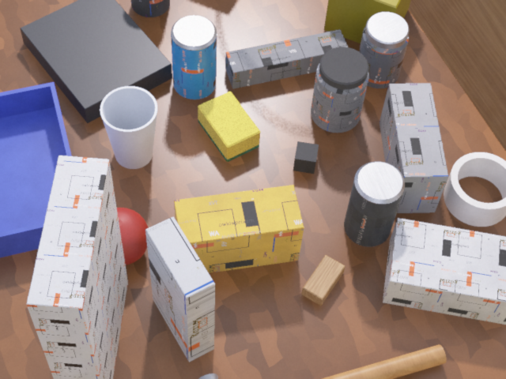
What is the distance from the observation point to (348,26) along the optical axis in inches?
59.20

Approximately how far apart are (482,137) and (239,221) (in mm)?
431

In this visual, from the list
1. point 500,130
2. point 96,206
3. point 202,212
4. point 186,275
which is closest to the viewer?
point 96,206

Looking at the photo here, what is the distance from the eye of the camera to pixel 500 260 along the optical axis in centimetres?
124.8

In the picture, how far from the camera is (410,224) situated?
4.173 ft

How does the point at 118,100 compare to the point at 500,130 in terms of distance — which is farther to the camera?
the point at 500,130

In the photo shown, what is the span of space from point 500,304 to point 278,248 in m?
0.295

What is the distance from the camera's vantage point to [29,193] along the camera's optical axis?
1.345 m

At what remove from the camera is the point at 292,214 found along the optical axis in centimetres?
124.2

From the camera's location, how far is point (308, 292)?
1.263 m

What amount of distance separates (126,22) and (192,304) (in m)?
0.570

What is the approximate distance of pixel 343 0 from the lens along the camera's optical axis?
1463 millimetres

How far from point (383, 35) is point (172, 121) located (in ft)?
1.104

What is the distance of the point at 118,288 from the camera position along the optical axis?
1195mm

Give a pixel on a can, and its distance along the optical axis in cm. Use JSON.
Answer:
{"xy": [194, 57], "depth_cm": 136.2}

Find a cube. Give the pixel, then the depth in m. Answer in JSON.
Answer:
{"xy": [305, 157], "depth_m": 1.363}

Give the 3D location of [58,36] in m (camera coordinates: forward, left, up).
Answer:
(1.460, 0.297, 0.234)

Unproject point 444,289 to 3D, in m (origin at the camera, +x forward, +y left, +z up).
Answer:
(1.222, -0.246, -0.128)

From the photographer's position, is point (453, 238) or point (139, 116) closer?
point (453, 238)
